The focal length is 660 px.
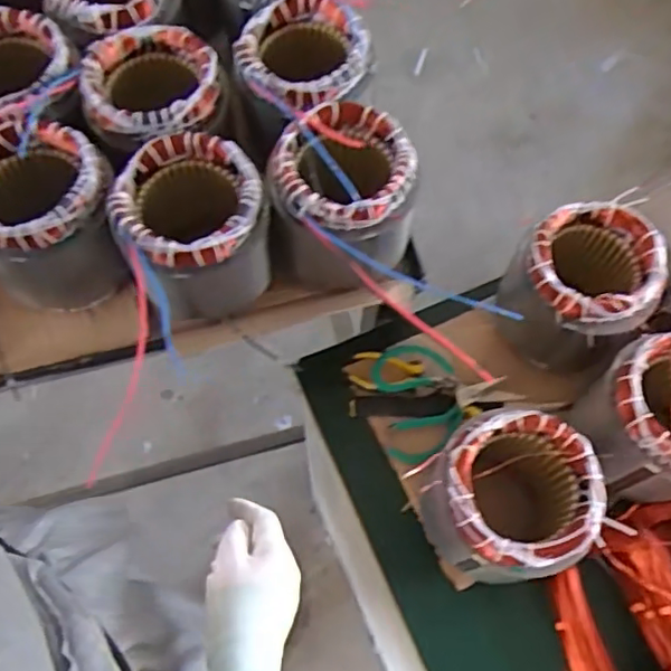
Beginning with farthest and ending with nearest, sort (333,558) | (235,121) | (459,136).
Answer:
(459,136), (333,558), (235,121)

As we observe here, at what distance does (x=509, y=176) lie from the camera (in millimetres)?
1856

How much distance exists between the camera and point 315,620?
1.376 meters

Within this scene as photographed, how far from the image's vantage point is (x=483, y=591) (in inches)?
28.53

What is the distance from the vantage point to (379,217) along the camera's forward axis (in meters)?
0.645

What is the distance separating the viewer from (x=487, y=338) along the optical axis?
2.750 feet

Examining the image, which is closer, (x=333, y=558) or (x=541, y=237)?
(x=541, y=237)

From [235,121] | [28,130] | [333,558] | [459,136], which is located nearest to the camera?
[28,130]

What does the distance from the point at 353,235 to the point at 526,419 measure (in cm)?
24.6

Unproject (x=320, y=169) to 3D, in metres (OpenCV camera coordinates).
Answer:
(-0.014, -0.154, 0.611)

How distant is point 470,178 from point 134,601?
5.146ft

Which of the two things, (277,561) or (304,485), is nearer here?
(277,561)

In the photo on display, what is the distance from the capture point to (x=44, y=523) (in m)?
0.536

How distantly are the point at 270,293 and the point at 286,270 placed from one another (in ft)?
0.148

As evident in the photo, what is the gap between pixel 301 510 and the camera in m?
1.457

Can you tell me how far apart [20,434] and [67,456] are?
0.391ft

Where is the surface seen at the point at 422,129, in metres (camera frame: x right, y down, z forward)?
(0.245, -0.584, 1.861)

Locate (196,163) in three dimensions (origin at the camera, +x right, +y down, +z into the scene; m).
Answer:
(-0.144, -0.178, 0.682)

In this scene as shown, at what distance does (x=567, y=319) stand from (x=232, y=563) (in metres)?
0.419

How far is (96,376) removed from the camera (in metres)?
1.548

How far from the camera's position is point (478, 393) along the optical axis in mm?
783

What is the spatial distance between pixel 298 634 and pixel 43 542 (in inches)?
38.23

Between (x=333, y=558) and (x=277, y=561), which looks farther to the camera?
(x=333, y=558)
